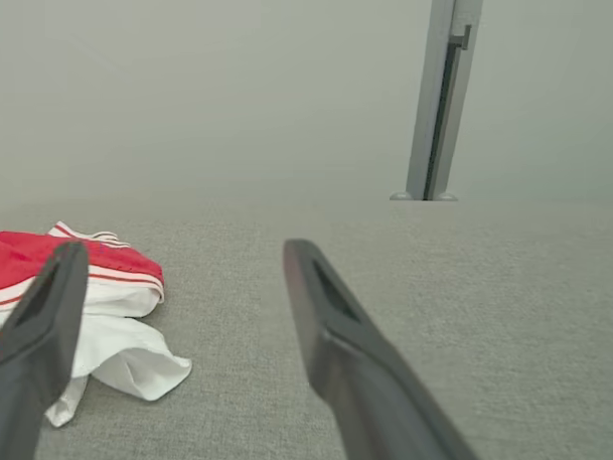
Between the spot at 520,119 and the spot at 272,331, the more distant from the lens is the spot at 520,119.
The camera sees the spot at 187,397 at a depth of 26.3 cm.
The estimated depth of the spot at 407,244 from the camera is 42.8 cm.
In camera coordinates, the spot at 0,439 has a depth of 5.9 cm.
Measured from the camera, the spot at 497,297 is 36.2 cm away.
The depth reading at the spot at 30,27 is 73.0 cm.
